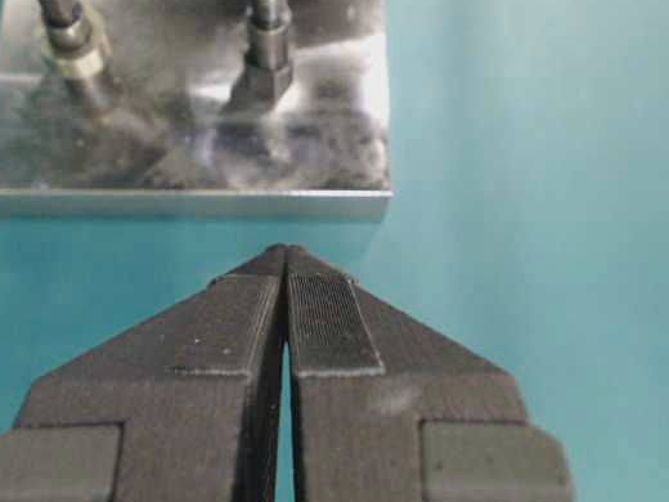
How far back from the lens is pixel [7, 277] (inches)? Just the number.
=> 11.8
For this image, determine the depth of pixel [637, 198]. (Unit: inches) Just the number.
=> 12.8
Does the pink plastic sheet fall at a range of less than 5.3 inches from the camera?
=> Not found
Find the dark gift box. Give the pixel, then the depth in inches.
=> Not in view
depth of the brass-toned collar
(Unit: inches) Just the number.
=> 11.3
